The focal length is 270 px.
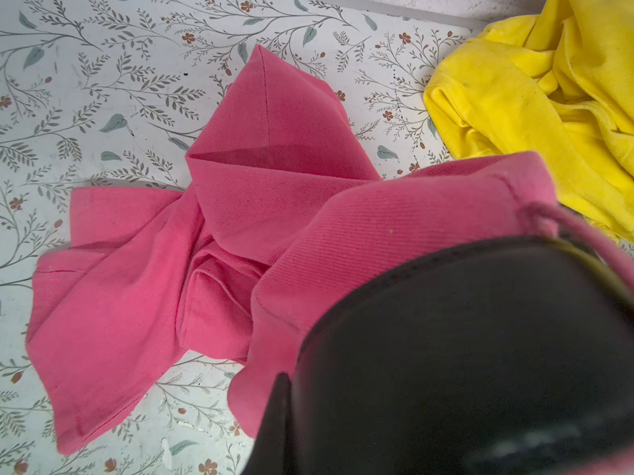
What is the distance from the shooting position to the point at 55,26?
0.31m

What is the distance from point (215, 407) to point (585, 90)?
554mm

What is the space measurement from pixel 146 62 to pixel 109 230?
0.20 metres

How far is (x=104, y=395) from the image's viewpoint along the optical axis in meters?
0.26

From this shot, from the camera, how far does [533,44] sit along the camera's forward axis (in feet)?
1.23

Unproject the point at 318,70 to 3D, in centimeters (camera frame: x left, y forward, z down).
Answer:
(-0.1, 36.7, -21.8)

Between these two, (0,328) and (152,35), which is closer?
(0,328)

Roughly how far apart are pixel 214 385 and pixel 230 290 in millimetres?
113

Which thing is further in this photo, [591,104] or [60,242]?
[591,104]

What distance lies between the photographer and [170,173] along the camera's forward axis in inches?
12.46

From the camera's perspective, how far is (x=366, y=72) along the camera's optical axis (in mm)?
381

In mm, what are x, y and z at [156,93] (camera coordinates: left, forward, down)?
(202, 324, -169)

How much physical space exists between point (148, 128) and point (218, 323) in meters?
0.24

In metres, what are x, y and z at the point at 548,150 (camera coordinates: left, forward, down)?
(-0.285, 0.340, -0.101)

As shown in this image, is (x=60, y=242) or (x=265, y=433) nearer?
(x=265, y=433)

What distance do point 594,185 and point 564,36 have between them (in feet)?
0.57

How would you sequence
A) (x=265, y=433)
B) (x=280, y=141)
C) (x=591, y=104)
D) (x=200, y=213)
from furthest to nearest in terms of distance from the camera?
1. (x=591, y=104)
2. (x=200, y=213)
3. (x=280, y=141)
4. (x=265, y=433)

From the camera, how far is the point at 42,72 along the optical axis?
0.991ft

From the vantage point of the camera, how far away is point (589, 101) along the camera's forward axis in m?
0.32

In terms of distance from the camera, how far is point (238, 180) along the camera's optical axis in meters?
0.21

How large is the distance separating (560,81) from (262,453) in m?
0.48

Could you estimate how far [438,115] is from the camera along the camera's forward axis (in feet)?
1.28

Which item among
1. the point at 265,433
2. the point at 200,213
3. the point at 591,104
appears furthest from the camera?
the point at 591,104
